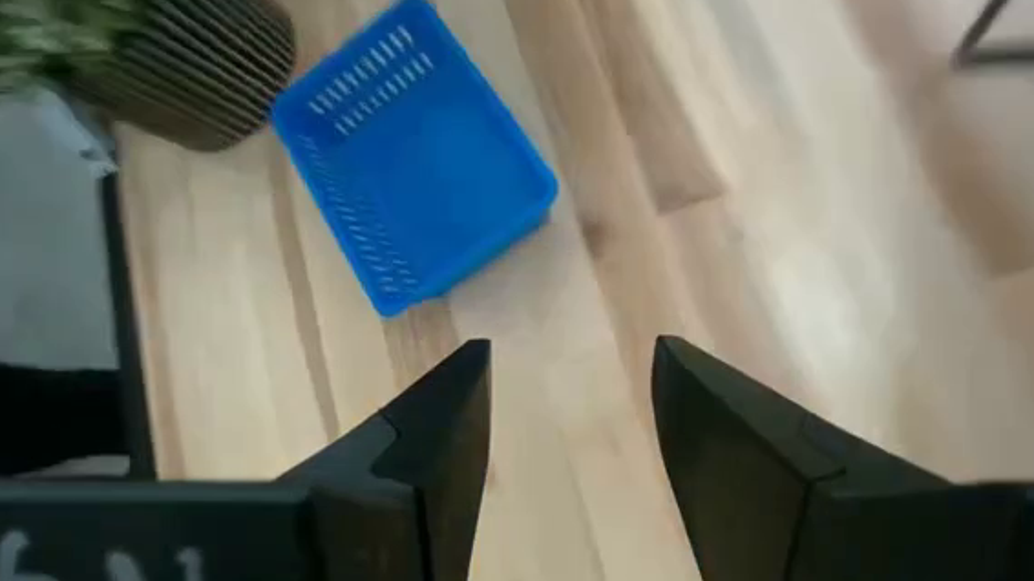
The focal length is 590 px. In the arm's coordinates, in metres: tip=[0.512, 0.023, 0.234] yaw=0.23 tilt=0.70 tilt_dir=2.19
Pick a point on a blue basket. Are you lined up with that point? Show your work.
Blue basket: at (426, 174)
Spot straight below the gripper: (661, 407)
Gap right in the picture ≈ -0.139 m
Gap up in the picture ≈ 0.151 m
Picture right, in the arm's axes = (cos(yaw), sin(yaw)) = (cos(0.23), sin(0.23)) = (0.974, 0.228)
Picture up, in the arm's axes = (-sin(yaw), cos(yaw)) = (-0.228, 0.974)
Move = gap right * picture right + gap up * picture up = -0.139 * (0.974, 0.228) + 0.151 * (-0.228, 0.974) = (-0.170, 0.115) m
Target = tip + move = (0.512, 0.023) + (-0.170, 0.115) = (0.342, 0.138) m
Distance to move = sqrt((-0.170)^2 + 0.115^2) = 0.205 m
Lined up (within 0.02 m)? 0.205 >= 0.02, so no
